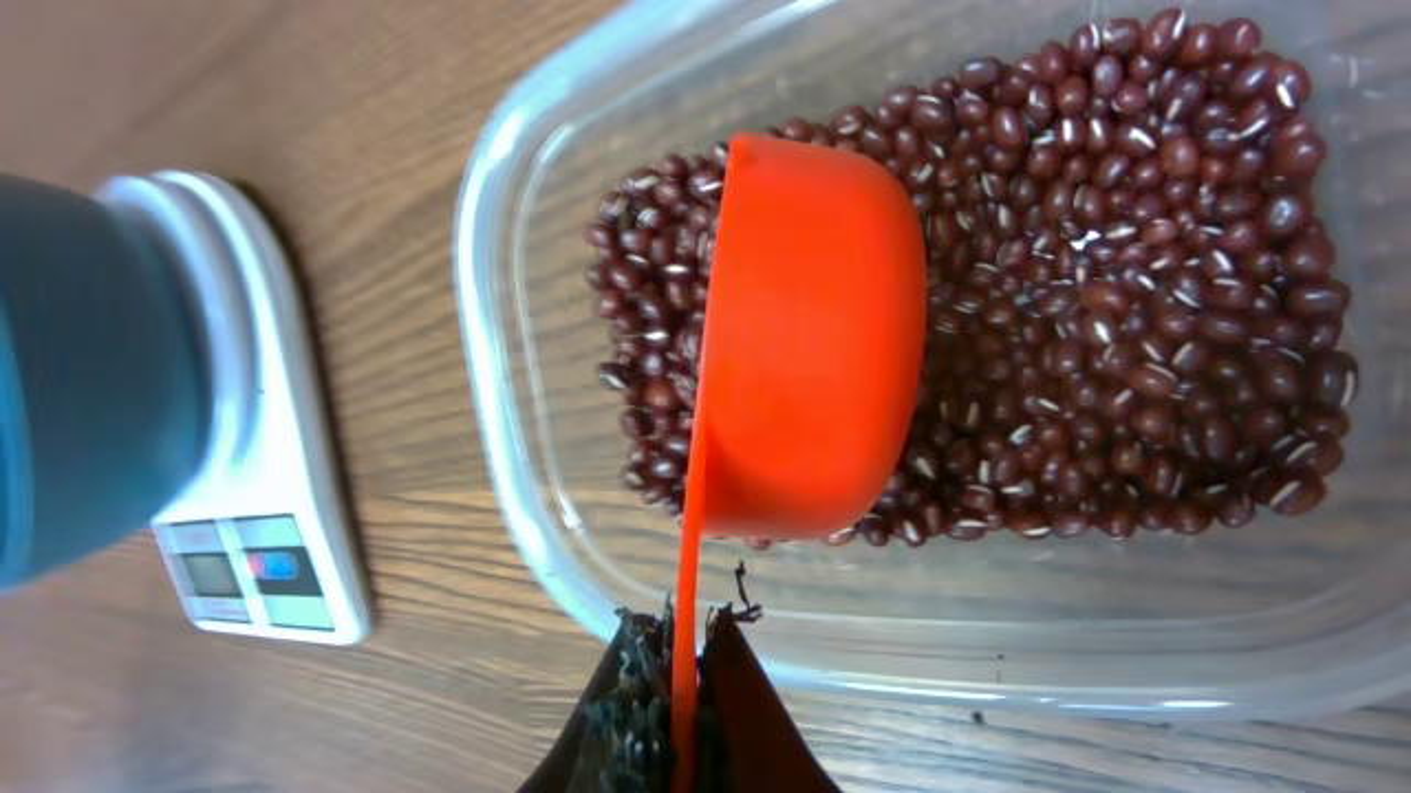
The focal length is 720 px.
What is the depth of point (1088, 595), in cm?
16.0
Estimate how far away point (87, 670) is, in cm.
53.7
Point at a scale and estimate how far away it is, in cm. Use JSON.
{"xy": [252, 529], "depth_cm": 32.2}
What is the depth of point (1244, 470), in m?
0.115
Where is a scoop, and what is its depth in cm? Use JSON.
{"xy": [816, 309], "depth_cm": 9.7}
